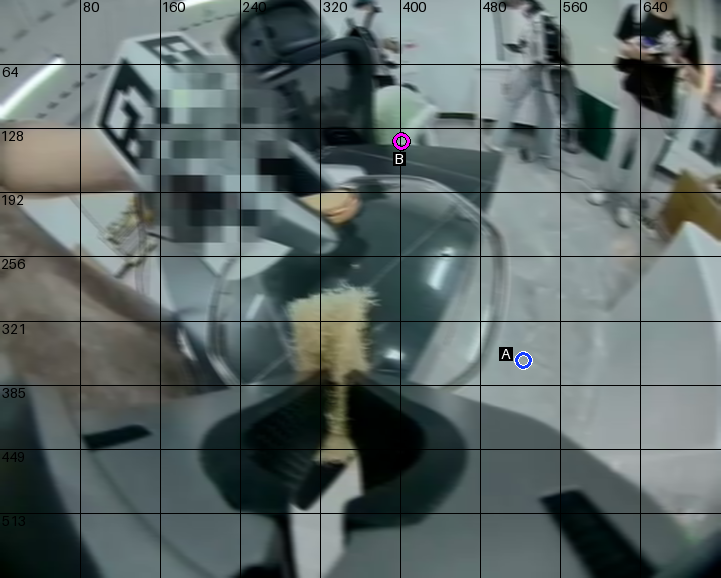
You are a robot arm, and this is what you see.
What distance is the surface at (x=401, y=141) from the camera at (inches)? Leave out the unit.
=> 29.0
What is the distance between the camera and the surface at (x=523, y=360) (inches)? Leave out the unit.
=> 28.7
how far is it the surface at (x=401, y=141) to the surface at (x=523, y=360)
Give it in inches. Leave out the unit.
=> 40.5
